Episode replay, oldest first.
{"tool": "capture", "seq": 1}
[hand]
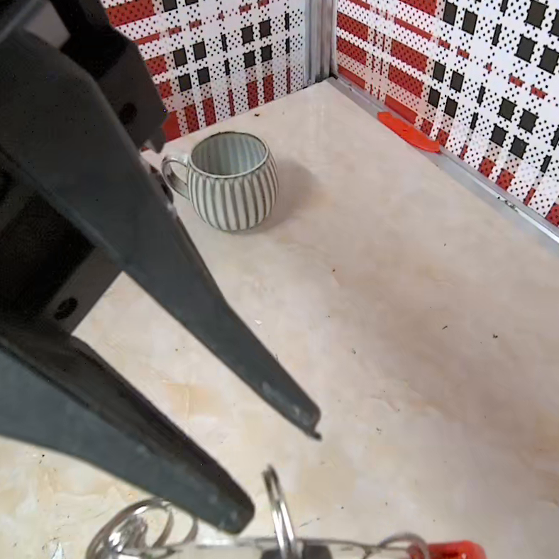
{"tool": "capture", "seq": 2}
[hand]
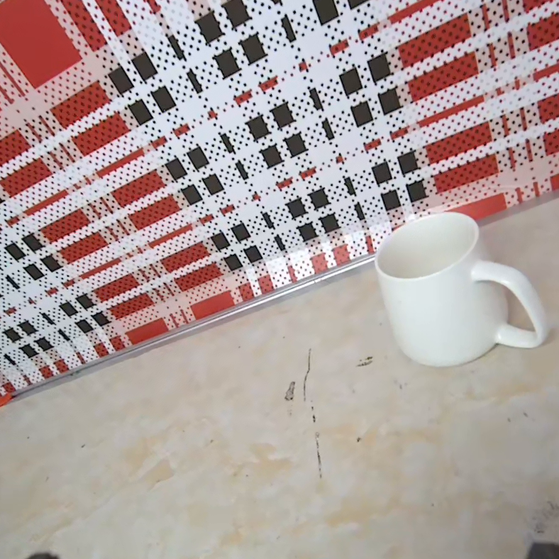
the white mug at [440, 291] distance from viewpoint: 33.9 cm
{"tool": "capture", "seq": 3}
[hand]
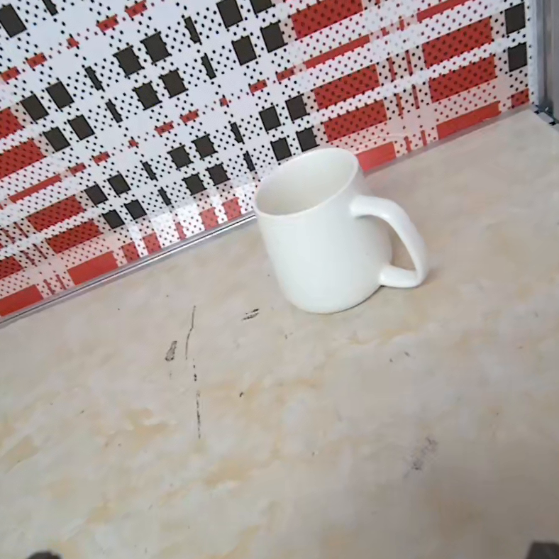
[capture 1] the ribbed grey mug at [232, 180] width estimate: 10.1 cm
